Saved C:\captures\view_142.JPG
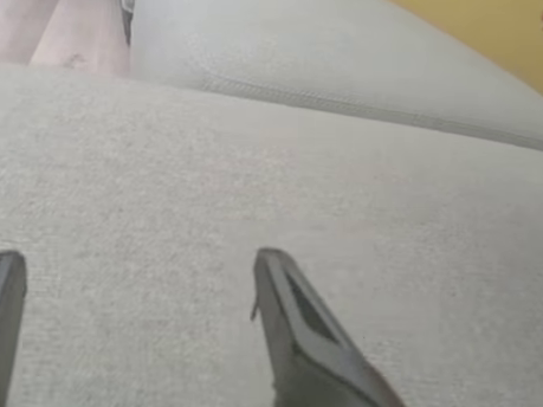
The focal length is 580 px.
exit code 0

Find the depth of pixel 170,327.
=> around 21.0 cm
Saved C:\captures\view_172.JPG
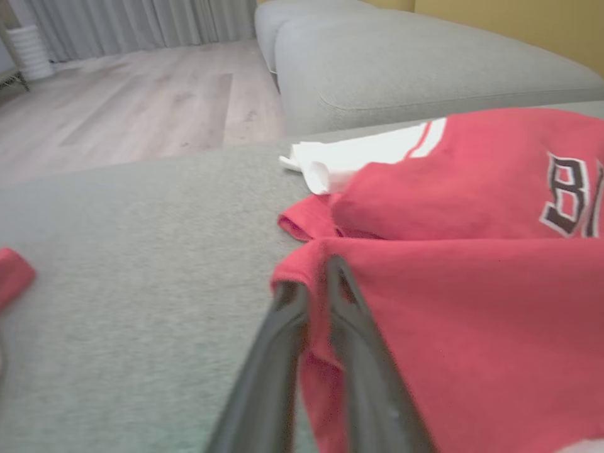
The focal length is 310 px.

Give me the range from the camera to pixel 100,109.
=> around 168.7 cm
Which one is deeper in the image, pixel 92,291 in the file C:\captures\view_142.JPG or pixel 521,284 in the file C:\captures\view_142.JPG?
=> pixel 521,284 in the file C:\captures\view_142.JPG
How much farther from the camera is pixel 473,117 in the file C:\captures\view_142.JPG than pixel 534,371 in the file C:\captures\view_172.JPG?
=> 64.4 cm
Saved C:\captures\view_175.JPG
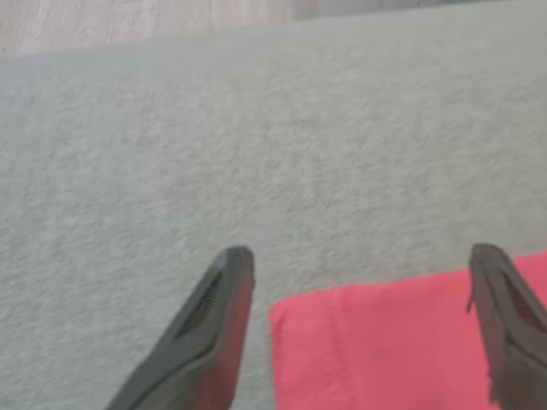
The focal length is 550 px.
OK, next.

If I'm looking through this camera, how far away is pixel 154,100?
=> around 23.4 cm
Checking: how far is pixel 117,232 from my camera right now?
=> around 18.3 cm
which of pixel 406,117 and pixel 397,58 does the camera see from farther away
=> pixel 397,58
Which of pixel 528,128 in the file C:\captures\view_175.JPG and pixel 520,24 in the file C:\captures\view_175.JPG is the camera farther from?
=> pixel 520,24 in the file C:\captures\view_175.JPG
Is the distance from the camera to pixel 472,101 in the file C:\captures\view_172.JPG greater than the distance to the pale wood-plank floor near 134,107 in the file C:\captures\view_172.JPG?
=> no
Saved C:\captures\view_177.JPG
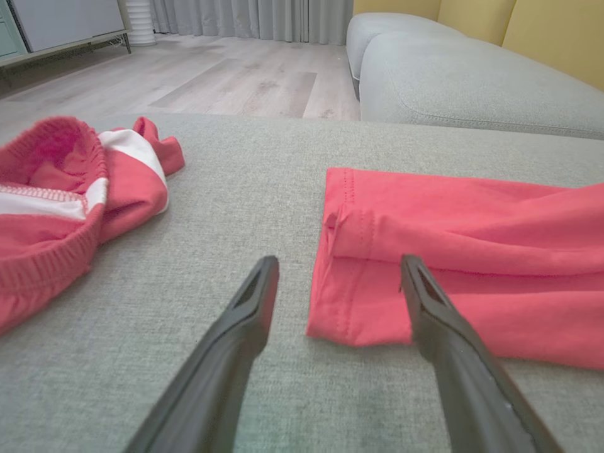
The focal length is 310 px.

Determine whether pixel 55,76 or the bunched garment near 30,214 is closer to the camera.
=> the bunched garment near 30,214
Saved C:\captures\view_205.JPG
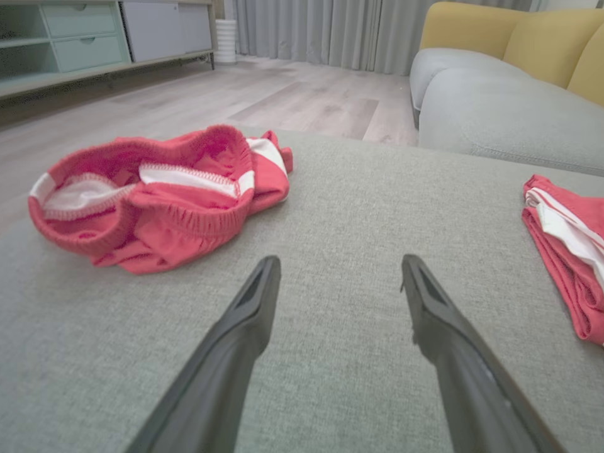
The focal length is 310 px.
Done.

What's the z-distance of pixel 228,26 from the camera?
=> around 288.2 cm
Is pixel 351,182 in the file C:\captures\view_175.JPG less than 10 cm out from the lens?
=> no
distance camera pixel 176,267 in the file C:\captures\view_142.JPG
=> around 23.8 cm
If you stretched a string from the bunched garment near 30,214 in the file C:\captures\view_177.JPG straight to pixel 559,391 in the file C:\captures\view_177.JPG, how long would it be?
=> around 26.3 cm
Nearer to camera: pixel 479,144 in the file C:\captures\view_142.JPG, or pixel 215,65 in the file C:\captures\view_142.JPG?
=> pixel 479,144 in the file C:\captures\view_142.JPG
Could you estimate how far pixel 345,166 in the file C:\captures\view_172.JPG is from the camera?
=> around 18.5 cm
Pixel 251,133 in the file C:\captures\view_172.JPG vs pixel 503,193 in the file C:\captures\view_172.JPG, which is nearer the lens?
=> pixel 503,193 in the file C:\captures\view_172.JPG
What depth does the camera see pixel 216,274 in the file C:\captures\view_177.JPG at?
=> around 16.1 cm
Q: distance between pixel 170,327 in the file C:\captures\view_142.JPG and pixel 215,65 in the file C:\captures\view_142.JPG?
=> around 51.2 cm
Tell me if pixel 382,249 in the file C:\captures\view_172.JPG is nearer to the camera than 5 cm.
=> no
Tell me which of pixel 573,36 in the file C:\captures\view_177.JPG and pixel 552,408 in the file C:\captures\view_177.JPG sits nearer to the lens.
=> pixel 552,408 in the file C:\captures\view_177.JPG
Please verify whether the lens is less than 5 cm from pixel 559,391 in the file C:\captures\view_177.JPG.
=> no
